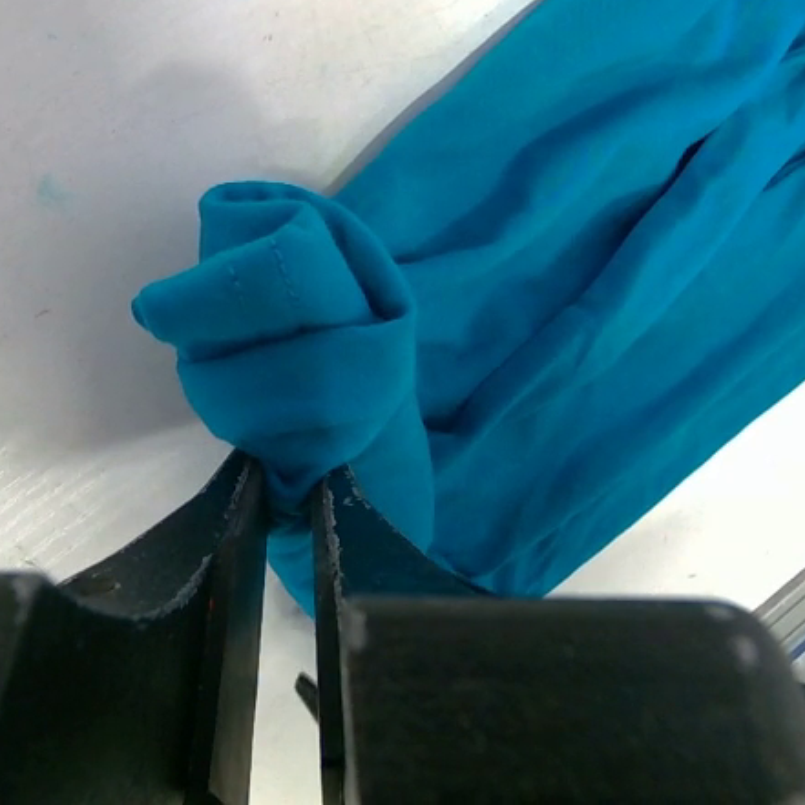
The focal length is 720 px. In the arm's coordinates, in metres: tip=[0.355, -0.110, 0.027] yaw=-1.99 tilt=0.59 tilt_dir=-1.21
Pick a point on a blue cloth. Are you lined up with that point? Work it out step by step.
Blue cloth: pixel (643, 219)
Going straight down, the gripper lands at: (265, 419)
Error right in the picture ≈ 0.100 m
Error up in the picture ≈ 0.037 m
Picture right, in the arm's axes = (cos(yaw), sin(yaw)) = (cos(-1.99), sin(-1.99)) = (-0.407, -0.913)
Picture up, in the arm's axes = (-sin(yaw), cos(yaw)) = (0.913, -0.407)
Move = error right * picture right + error up * picture up = 0.100 * (-0.407, -0.913) + 0.037 * (0.913, -0.407) = (-0.007, -0.106) m
Target = tip + move = (0.355, -0.110) + (-0.007, -0.106) = (0.348, -0.216) m
Length of the move = sqrt((-0.007)^2 + (-0.106)^2) = 0.106 m
Lined up (within 0.02 m)? 0.106 >= 0.02, so no
